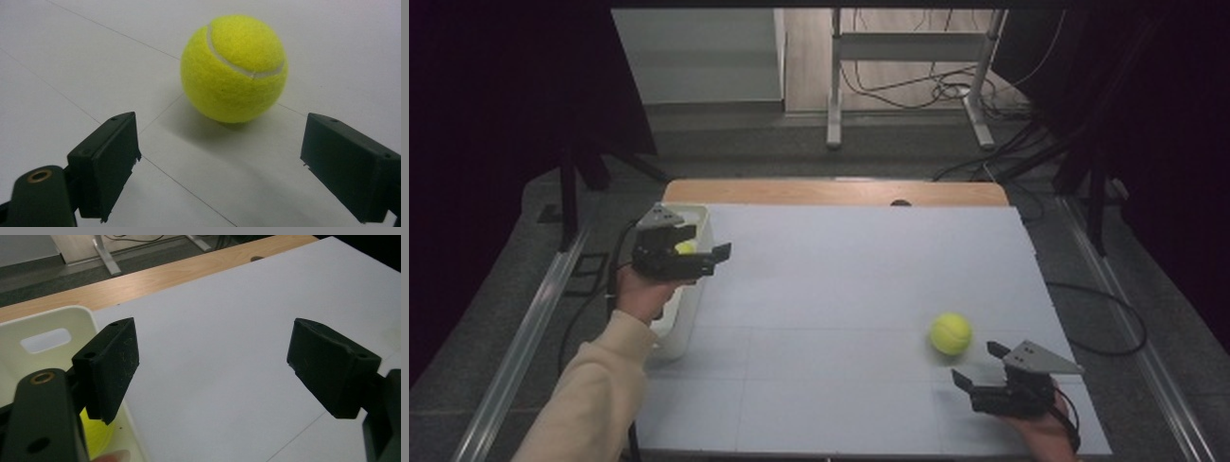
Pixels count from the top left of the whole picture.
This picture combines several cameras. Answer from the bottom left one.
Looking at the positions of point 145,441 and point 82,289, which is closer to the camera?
point 145,441

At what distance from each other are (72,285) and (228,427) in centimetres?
152.8

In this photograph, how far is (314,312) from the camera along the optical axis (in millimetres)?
366

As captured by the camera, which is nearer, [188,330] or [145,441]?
[145,441]

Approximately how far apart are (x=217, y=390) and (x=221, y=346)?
2.82 inches

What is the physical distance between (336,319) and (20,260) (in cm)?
186.4

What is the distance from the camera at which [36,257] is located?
1.413m

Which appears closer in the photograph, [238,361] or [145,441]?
[145,441]

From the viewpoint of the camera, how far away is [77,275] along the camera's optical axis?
143.1cm

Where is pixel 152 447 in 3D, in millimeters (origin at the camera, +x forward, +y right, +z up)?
(215, -50, -104)

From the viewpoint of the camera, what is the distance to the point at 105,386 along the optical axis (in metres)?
0.075

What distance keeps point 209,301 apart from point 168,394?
0.601 feet

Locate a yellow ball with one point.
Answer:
[96, 436]

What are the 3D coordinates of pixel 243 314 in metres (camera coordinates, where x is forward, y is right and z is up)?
(0.345, 0.072, 0.057)

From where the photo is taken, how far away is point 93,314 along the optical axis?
32.0 cm

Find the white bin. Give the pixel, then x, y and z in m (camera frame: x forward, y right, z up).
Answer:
(57, 322), at (0.203, -0.143, 0.026)

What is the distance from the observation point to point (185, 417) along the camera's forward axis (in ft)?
0.774

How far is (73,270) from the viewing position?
145.9 cm

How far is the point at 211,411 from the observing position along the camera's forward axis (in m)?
0.243
